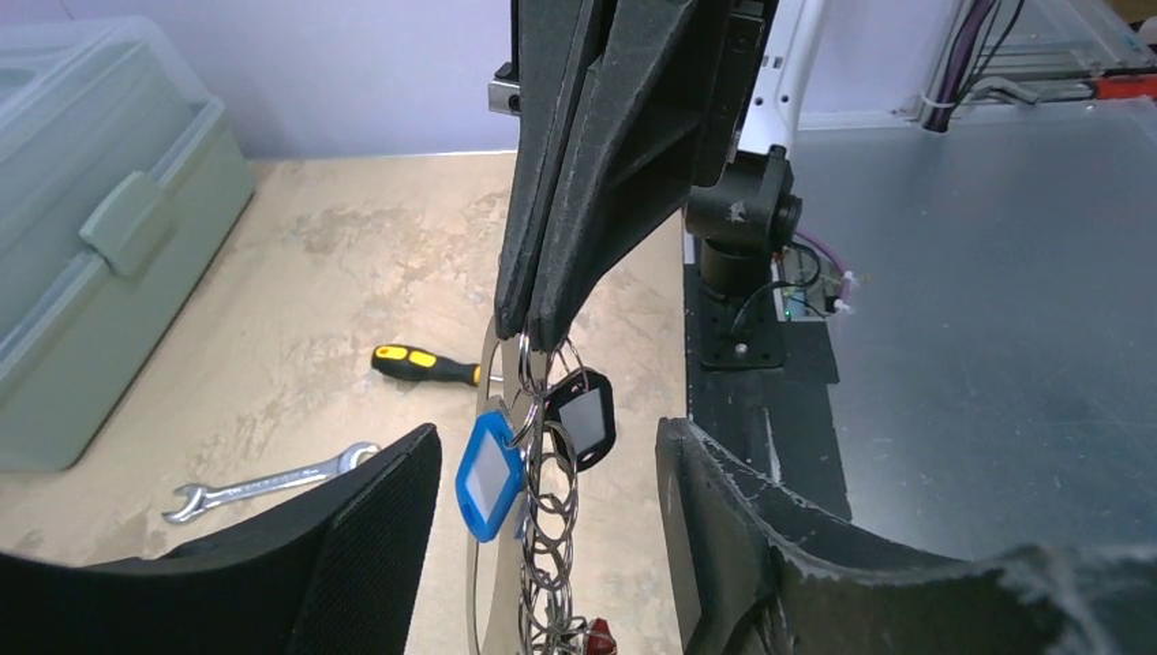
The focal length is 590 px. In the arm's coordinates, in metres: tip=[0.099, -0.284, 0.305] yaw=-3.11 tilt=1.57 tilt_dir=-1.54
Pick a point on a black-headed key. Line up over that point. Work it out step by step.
Black-headed key: pixel (583, 420)
Going straight down, the gripper lands at: (556, 428)
Gap right in the image ≈ 0.006 m
Gap up in the image ≈ 0.003 m
Image right, in the arm's axes = (cos(yaw), sin(yaw)) = (cos(-3.11), sin(-3.11)) = (-1.000, -0.032)
Image up, in the arm's axes = (-sin(yaw), cos(yaw)) = (0.032, -1.000)
Move = gap right × image right + gap up × image up = 0.006 × (-1.000, -0.032) + 0.003 × (0.032, -1.000) = (-0.006, -0.003) m
New position = tip + move = (0.099, -0.284) + (-0.006, -0.003) = (0.093, -0.287) m
Length of the move = √((-0.006)² + (-0.003)²) = 0.007 m
Lined up before the move (within 0.02 m)? 0.007 < 0.02, so yes
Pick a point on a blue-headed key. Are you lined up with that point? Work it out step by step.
Blue-headed key: pixel (487, 470)
Going straight down, the gripper lands at: (556, 428)
Gap right in the image ≈ -0.014 m
Gap up in the image ≈ -0.017 m
Image right, in the arm's axes = (cos(yaw), sin(yaw)) = (cos(-3.11), sin(-3.11)) = (-1.000, -0.032)
Image up, in the arm's axes = (-sin(yaw), cos(yaw)) = (0.032, -1.000)
Move = gap right × image right + gap up × image up = -0.014 × (-1.000, -0.032) + (-0.017) × (0.032, -1.000) = (0.013, 0.017) m
New position = tip + move = (0.099, -0.284) + (0.013, 0.017) = (0.112, -0.267) m
Length of the move = √(0.013² + 0.017²) = 0.021 m
Lined up (within 0.02 m)? 0.021 ≥ 0.02, so no
